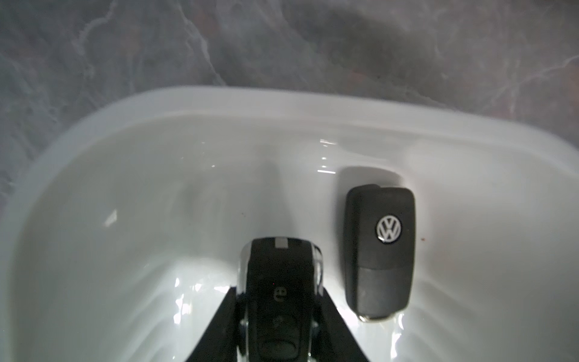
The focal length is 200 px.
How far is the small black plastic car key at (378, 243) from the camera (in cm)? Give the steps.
Physical span ≈ 6.5 cm
Edge pixels: (378, 318), (379, 186)
Span in the image = √((379 - 378)² + (318 - 186)²) = 132 px
Distance from the camera = focal length · physical span / span in the image = 200 · 6.5 / 132 = 9.8 cm
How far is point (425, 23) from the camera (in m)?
0.109
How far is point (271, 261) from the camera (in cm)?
7.5
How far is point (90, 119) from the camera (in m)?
0.106
